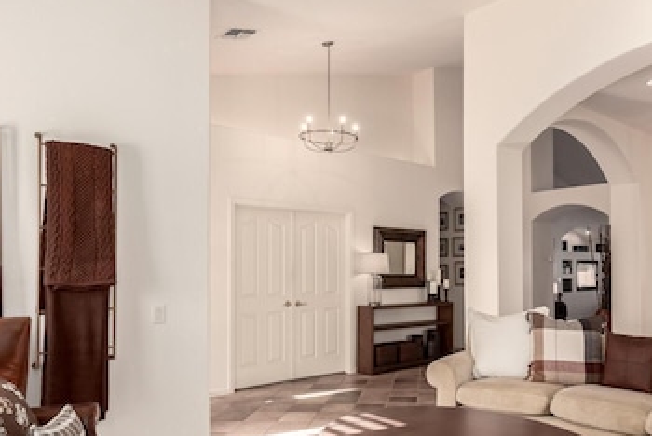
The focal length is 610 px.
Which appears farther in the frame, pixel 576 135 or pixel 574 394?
pixel 576 135

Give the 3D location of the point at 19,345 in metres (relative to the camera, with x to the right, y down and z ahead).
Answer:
(-1.47, 0.64, 3.27)

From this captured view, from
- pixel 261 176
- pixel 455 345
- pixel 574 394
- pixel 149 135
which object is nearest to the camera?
pixel 574 394

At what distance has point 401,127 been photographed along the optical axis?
26.9 feet

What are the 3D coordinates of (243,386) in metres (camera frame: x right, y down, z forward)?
(-0.83, 1.77, 6.52)

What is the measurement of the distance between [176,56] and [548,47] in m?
2.55

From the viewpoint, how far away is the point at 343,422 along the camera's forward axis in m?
3.87

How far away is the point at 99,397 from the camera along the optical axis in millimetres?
3776

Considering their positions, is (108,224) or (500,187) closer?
(108,224)

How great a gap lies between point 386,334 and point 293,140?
265cm

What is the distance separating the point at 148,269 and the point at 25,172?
87cm

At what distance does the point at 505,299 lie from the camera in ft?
15.3

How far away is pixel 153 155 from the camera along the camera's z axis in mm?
4212

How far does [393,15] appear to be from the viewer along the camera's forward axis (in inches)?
199

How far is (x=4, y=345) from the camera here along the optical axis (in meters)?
3.24

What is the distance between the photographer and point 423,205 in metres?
8.03

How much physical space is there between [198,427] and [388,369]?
11.5 ft

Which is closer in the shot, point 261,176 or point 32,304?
point 32,304

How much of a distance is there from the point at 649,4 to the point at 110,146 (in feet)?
11.2

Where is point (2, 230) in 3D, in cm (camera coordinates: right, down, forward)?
(-177, 8, 378)

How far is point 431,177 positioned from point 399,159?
49cm

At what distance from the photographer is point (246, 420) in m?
5.24

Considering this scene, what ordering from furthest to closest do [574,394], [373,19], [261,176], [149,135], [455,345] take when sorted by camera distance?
[455,345] → [261,176] → [373,19] → [149,135] → [574,394]
